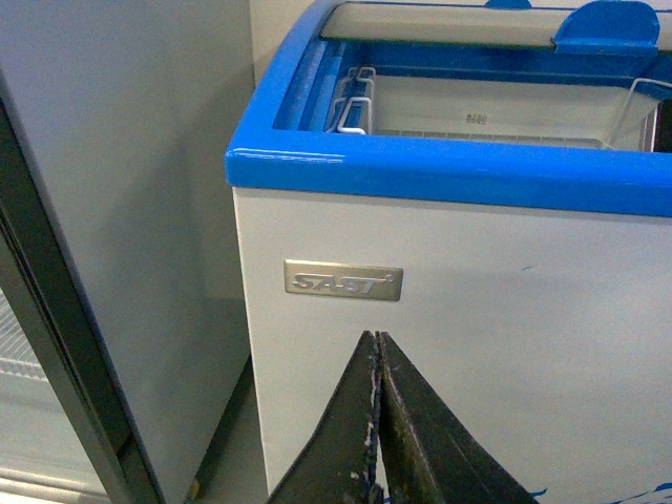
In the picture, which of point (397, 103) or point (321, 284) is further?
point (397, 103)

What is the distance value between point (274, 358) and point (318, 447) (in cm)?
24.9

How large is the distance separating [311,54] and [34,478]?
2.615 ft

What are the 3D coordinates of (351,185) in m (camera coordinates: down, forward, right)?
(-0.039, 0.228, 0.009)

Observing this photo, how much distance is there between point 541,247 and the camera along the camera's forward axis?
0.24 m

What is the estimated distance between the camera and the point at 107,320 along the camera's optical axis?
0.45m

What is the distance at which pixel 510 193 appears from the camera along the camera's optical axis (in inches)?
8.68

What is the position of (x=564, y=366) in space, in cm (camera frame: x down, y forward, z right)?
(7.5, 28.5, 15.7)

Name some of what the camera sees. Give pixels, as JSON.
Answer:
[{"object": "tall cabinet", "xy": [105, 210]}]

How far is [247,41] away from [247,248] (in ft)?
2.10

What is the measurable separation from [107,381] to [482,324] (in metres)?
0.42

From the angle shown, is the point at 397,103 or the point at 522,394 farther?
the point at 397,103

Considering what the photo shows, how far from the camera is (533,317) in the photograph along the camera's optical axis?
264 mm

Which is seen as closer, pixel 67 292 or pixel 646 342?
pixel 646 342

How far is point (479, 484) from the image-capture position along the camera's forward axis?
0.06 meters

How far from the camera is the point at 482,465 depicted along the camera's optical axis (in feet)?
0.20

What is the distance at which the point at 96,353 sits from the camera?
17.66 inches

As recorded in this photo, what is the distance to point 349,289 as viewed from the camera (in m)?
0.27
